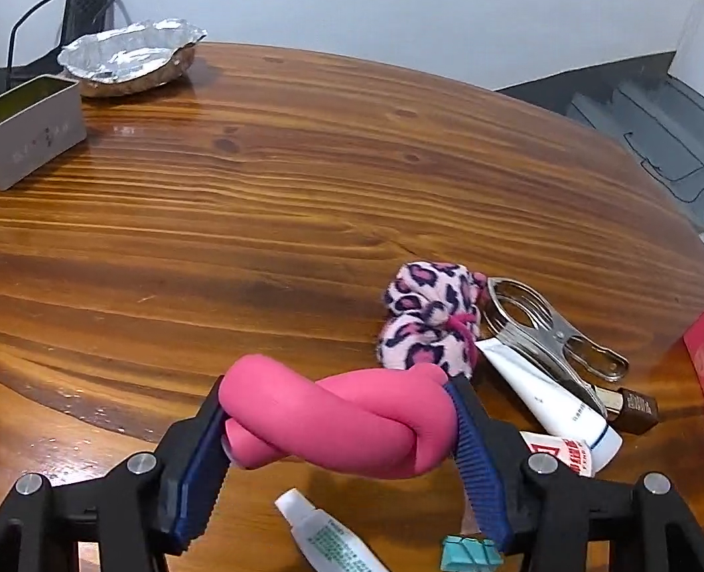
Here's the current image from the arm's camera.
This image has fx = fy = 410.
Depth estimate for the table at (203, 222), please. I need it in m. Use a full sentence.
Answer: The distance from the camera to the table at (203, 222) is 0.261 metres.
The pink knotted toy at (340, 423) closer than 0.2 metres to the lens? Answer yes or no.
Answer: yes
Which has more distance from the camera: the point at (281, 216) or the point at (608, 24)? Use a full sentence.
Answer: Between the point at (608, 24) and the point at (281, 216), the one lying at greater depth is the point at (608, 24).
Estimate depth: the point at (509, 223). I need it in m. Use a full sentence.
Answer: Relative to the camera, the point at (509, 223) sits at a depth of 0.333 metres.
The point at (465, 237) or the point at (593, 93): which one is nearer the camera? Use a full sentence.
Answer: Checking the point at (465, 237) against the point at (593, 93), the one with less depth is the point at (465, 237).
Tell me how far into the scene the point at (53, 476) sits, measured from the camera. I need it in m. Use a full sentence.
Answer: The z-distance from the camera to the point at (53, 476) is 0.132 metres.
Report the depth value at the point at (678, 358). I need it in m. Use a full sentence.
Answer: The photo places the point at (678, 358) at a depth of 0.263 metres.
